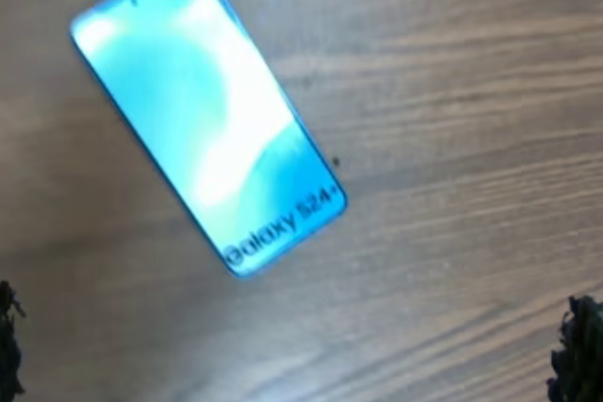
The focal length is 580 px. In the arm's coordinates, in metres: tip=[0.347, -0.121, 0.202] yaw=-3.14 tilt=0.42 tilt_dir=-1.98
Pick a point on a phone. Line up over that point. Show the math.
Phone: pixel (160, 40)
Where the gripper would land: (223, 163)
Gap right in the picture ≈ -0.032 m
Gap up in the picture ≈ 0.062 m
Picture right, in the arm's axes = (cos(yaw), sin(yaw)) = (cos(-3.14), sin(-3.14)) = (-1.000, -0.002)
Picture up, in the arm's axes = (-sin(yaw), cos(yaw)) = (0.002, -1.000)
Move = gap right · picture right + gap up · picture up = -0.032 · (-1.000, -0.002) + 0.062 · (0.002, -1.000) = (0.032, -0.062) m
New position = tip + move = (0.347, -0.121) + (0.032, -0.062) = (0.379, -0.183) m
Length of the move = √(0.032² + (-0.062)²) = 0.070 m
Already lined up (within 0.02 m)? 0.070 ≥ 0.02, so no
